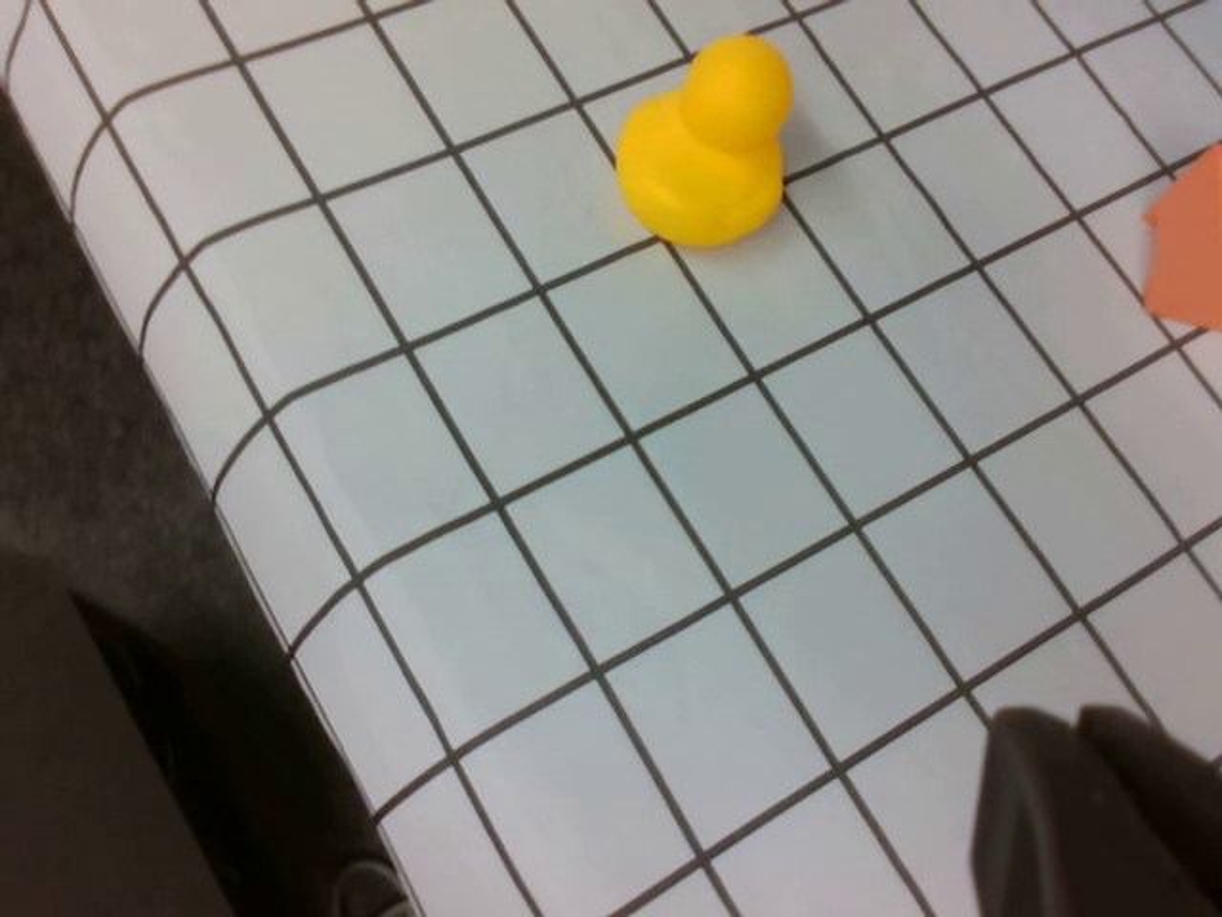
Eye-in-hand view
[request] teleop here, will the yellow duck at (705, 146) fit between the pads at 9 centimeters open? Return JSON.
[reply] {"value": true}
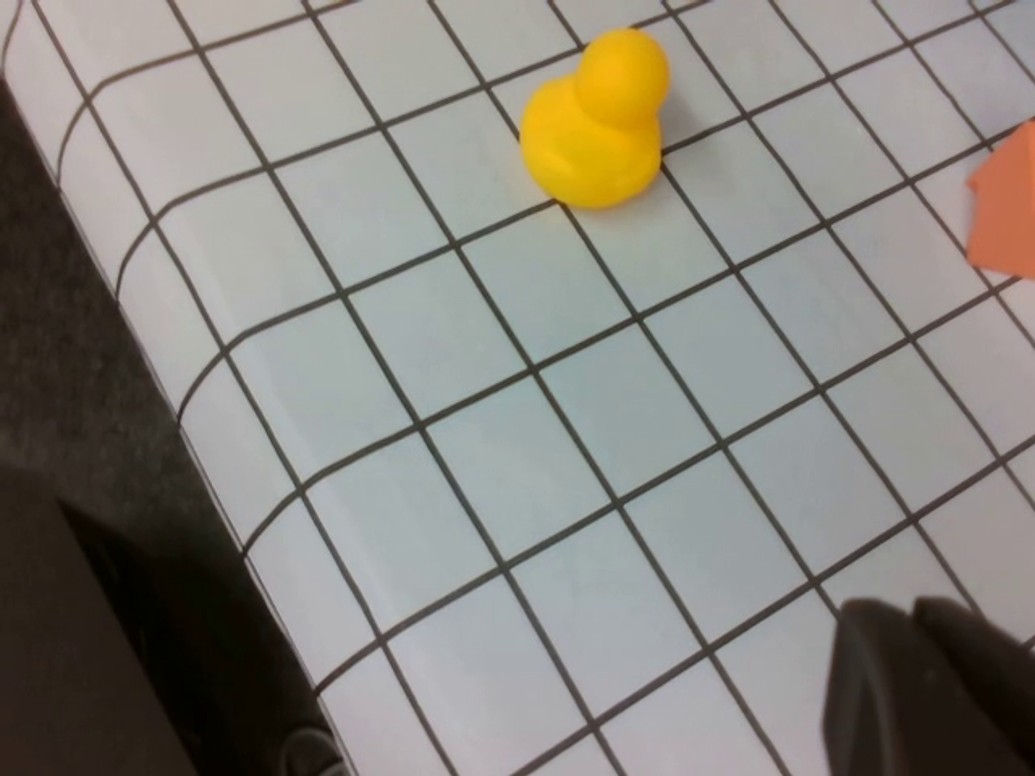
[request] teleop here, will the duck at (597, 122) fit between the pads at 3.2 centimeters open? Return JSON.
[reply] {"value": false}
